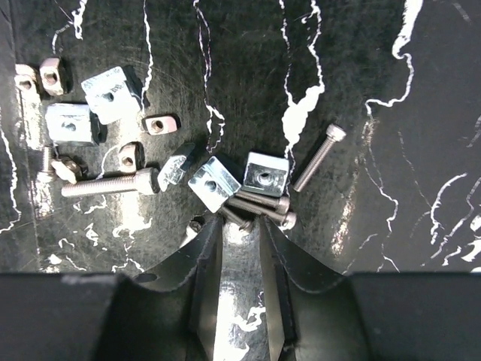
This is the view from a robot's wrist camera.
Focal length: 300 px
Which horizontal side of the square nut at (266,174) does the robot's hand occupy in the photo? Left.
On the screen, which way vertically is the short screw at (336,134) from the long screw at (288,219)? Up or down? Up.
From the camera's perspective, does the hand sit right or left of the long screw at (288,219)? Left.
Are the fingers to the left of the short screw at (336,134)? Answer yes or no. Yes.
